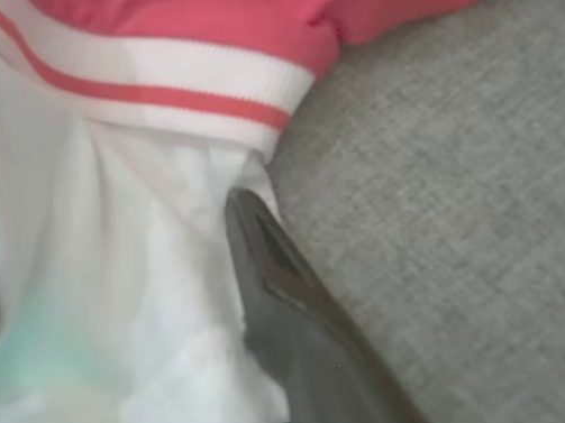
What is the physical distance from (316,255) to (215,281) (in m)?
0.019

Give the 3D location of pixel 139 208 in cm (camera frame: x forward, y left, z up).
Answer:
(9.6, 2.5, 0.0)

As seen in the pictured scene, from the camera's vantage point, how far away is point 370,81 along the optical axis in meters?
0.115

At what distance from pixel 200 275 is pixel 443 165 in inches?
1.86

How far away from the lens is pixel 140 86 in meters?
0.100

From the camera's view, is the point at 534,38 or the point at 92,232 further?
the point at 534,38

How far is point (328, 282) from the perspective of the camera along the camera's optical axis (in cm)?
10.2

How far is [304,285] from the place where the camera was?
0.087 metres

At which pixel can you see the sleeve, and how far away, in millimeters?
(94, 300), 90 millimeters

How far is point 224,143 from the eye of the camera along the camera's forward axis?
102mm

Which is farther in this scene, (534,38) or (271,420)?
(534,38)

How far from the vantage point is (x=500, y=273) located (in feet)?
0.334

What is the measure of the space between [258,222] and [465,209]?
35 mm

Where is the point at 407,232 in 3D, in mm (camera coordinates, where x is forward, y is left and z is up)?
(104, -20, -3)

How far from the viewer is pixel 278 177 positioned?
10.9 cm

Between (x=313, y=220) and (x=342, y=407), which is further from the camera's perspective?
(x=313, y=220)

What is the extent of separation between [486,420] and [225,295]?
42mm

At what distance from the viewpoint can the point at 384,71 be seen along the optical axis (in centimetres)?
11.6
